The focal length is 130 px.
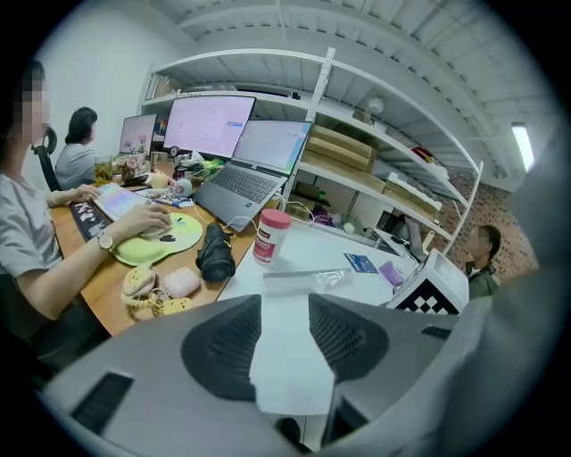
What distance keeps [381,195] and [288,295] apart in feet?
3.581

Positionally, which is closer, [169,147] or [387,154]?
[169,147]

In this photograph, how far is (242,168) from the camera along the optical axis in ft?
1.744

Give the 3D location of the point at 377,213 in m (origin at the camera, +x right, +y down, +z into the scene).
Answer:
(1.305, -0.208, 1.674)

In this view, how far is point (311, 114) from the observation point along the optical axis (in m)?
0.747

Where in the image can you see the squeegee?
(308, 279)

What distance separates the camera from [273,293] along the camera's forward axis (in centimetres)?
24.8

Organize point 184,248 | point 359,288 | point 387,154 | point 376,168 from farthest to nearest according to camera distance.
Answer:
point 376,168, point 387,154, point 359,288, point 184,248

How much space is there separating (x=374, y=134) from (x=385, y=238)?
0.807 metres

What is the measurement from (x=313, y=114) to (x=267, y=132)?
0.519 meters

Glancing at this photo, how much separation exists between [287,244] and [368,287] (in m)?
0.281

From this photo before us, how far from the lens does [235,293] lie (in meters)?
0.223

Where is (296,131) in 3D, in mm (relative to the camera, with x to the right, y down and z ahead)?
(43, -371, 447)

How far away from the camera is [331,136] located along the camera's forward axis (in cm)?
81.9

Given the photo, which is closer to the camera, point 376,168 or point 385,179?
point 385,179

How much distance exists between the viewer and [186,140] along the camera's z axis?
0.595 m

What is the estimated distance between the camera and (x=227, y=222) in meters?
0.389

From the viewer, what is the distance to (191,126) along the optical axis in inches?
22.45
